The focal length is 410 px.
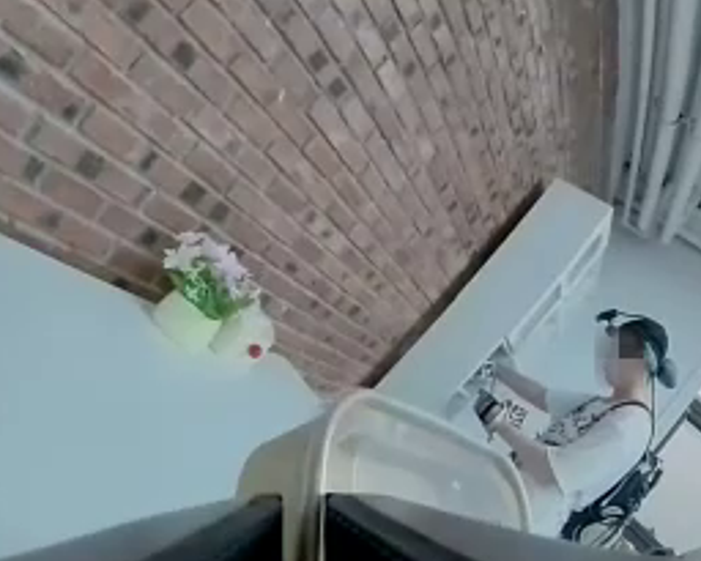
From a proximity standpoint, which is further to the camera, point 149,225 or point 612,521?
point 612,521

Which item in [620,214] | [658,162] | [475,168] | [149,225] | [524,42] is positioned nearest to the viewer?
[149,225]

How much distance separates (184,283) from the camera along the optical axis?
0.671 m

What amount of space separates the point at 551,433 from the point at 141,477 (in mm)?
1256

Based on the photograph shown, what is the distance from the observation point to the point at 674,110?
1468 mm

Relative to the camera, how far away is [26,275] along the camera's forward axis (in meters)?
0.489

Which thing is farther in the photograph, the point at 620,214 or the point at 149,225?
the point at 620,214

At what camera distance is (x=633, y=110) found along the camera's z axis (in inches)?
66.44

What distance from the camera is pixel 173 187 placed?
0.686 m

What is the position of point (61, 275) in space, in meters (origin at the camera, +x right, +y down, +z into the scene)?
(-0.460, -0.011, 0.569)

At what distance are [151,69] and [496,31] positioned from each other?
34.56 inches

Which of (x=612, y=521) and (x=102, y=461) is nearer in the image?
(x=102, y=461)

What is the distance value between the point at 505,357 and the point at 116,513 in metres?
1.489

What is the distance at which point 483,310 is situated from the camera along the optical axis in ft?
4.899

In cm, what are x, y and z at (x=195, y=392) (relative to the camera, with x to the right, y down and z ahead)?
(-24.4, 17.9, 61.3)

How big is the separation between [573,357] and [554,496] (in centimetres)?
131.6

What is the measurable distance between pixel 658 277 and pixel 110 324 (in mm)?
2883

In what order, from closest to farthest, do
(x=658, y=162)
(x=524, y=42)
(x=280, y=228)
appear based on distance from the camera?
1. (x=280, y=228)
2. (x=524, y=42)
3. (x=658, y=162)

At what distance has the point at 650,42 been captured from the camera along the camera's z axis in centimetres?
129.9

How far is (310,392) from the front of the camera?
1.037 metres

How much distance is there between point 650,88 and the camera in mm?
1520

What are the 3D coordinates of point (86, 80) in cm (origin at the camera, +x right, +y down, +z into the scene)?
(-37.6, -29.5, 49.5)

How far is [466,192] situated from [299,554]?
52.18 inches
